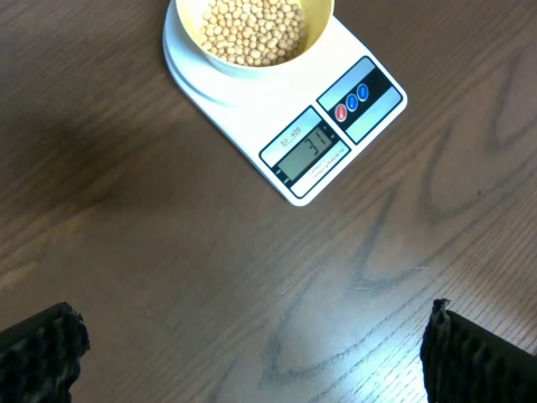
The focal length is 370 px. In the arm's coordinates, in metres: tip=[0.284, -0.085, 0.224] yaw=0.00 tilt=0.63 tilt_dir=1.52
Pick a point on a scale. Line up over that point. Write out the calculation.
Scale: at (302, 118)
Spot straight below the gripper: (244, 284)
Offset right in the image ≈ 0.049 m
Offset up in the image ≈ 0.147 m
Image right, in the arm's axes = (cos(yaw), sin(yaw)) = (cos(0.00), sin(0.00)) = (1.000, 0.000)
Image up, in the arm's axes = (-sin(yaw), cos(yaw)) = (0.000, 1.000)
Move = offset right × image right + offset up × image up = 0.049 × (1.000, 0.000) + 0.147 × (0.000, 1.000) = (0.049, 0.147) m
Goal = tip + move = (0.284, -0.085) + (0.049, 0.147) = (0.333, 0.062) m
Distance to move = √(0.049² + 0.147²) = 0.155 m
Already lined up (within 0.02 m)? 0.155 ≥ 0.02, so no
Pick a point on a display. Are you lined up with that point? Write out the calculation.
Display: at (314, 144)
Spot straight below the gripper: (244, 284)
Offset right in the image ≈ 0.061 m
Offset up in the image ≈ 0.124 m
Image right, in the arm's axes = (cos(yaw), sin(yaw)) = (cos(0.00), sin(0.00)) = (1.000, 0.000)
Image up, in the arm's axes = (-sin(yaw), cos(yaw)) = (0.000, 1.000)
Move = offset right × image right + offset up × image up = 0.061 × (1.000, 0.000) + 0.124 × (0.000, 1.000) = (0.061, 0.124) m
Goal = tip + move = (0.284, -0.085) + (0.061, 0.124) = (0.345, 0.039) m
Distance to move = √(0.061² + 0.124²) = 0.138 m
Lined up (within 0.02 m)? 0.138 ≥ 0.02, so no
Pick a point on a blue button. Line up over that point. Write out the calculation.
Blue button: at (361, 91)
Spot straight below the gripper: (244, 284)
Offset right in the image ≈ 0.106 m
Offset up in the image ≈ 0.176 m
Image right, in the arm's axes = (cos(yaw), sin(yaw)) = (cos(0.00), sin(0.00)) = (1.000, 0.000)
Image up, in the arm's axes = (-sin(yaw), cos(yaw)) = (0.000, 1.000)
Move = offset right × image right + offset up × image up = 0.106 × (1.000, 0.000) + 0.176 × (0.000, 1.000) = (0.106, 0.176) m
Goal = tip + move = (0.284, -0.085) + (0.106, 0.176) = (0.390, 0.091) m
Distance to move = √(0.106² + 0.176²) = 0.205 m
Already lined up (within 0.02 m)? 0.205 ≥ 0.02, so no
